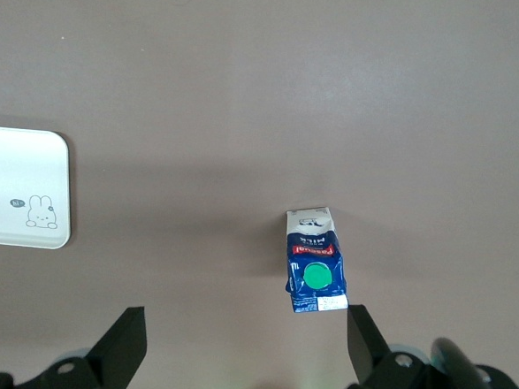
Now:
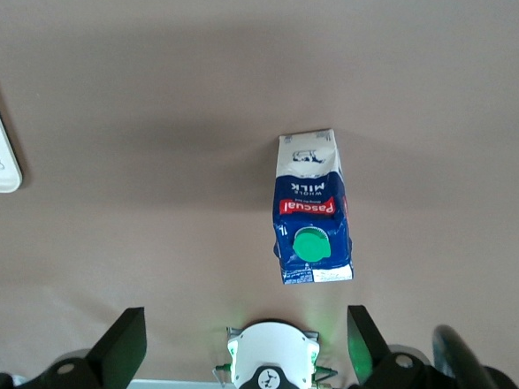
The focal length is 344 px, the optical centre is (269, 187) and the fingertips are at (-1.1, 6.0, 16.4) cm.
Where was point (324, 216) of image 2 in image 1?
[326, 255]
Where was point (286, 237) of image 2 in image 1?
[298, 270]
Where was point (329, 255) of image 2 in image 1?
[330, 282]
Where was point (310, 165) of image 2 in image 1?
[313, 227]
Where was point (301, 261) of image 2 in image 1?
[309, 289]
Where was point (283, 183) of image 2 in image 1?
[293, 237]
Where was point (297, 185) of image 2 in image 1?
[304, 238]
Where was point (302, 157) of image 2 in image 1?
[306, 222]
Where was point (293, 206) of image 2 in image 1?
[303, 249]
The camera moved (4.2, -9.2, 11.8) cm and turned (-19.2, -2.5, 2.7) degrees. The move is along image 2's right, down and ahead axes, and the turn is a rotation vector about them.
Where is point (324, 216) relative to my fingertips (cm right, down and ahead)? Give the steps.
In image 1: (326, 255)
Lens distortion: small
With the camera's turn undone = (326, 255) rotated by (19.2, 2.5, -2.7) degrees = (342, 136)
Shift in y = 136 − 216 = -80 px
Pixels from centre = 136 − 187 = -51 px
Depth = (focal length × move down − pixels from centre × move ahead) / shift = (344 × (-9.2) − (-51) × 11.8) / (-80) = (-3164.8 − (-601.8)) / (-80) = -2563 / (-80) = 32.0 cm
Right of the camera = (x − centre x) × depth / focal length = (324 − 269) × 32.0 / 344 = 5.1 cm
Down from the camera = (y − centre y) × depth / focal length = (216 − 187) × 32.0 / 344 = 2.7 cm
Offset = (right, down, depth) − fingertips = (5.1, 2.7, 32.0) − (-1.1, 6.0, 16.4) = (6.2, -3.3, 15.6) cm
Between the fingers? no
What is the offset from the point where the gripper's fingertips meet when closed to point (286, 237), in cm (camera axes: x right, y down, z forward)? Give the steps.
In image 1: (298, 270)
Lens distortion: small
With the camera's turn undone = (298, 270) rotated by (19.2, 2.5, -2.7) degrees = (314, 151)
Shift in y = 151 − 237 = -86 px
Pixels from centre = 151 − 187 = -36 px
Depth = (focal length × move down − pixels from centre × move ahead) / shift = (344 × (-9.2) − (-36) × 11.8) / (-86) = (-3164.8 − (-424.8)) / (-86) = -2740 / (-86) = 31.9 cm
Right of the camera = (x − centre x) × depth / focal length = (286 − 269) × 31.9 / 344 = 1.6 cm
Down from the camera = (y − centre y) × depth / focal length = (237 − 187) × 31.9 / 344 = 4.6 cm
Offset = (right, down, depth) − fingertips = (1.6, 4.6, 31.9) − (-1.1, 6.0, 16.4) = (2.7, -1.4, 15.5) cm
Between the fingers? no
